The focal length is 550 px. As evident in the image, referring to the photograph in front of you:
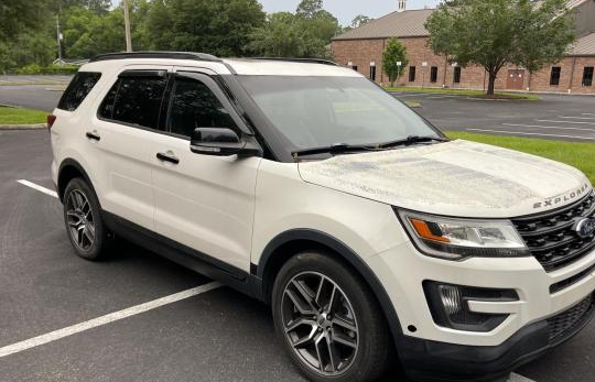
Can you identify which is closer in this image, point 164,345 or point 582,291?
point 582,291

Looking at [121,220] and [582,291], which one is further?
[121,220]

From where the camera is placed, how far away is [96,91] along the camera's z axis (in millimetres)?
4977

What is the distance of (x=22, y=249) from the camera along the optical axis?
18.1ft

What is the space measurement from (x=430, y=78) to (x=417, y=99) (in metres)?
28.2

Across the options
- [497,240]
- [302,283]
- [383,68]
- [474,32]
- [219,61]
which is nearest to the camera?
[497,240]

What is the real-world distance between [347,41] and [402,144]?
68951mm

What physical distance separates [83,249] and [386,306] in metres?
3.49

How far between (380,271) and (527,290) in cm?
68

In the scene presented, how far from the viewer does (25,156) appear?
11085mm

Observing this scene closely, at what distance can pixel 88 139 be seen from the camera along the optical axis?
191 inches

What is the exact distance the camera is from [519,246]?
8.34ft

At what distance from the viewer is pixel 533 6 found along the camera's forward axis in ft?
123

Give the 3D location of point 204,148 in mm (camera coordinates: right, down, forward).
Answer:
(-559, -258, 3337)

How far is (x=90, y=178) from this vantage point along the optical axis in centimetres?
484

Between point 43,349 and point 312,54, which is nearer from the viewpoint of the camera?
point 43,349

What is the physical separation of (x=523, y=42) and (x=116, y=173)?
37.8m

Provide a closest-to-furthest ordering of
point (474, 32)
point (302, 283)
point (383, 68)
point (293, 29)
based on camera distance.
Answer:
1. point (302, 283)
2. point (474, 32)
3. point (293, 29)
4. point (383, 68)

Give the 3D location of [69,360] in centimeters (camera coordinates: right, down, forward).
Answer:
(-139, 104, 340)

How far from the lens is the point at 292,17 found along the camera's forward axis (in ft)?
164

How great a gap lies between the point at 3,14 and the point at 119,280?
15.7m

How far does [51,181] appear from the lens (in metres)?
8.69

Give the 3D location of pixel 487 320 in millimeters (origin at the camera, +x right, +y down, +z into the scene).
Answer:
(883, 604, 2513)
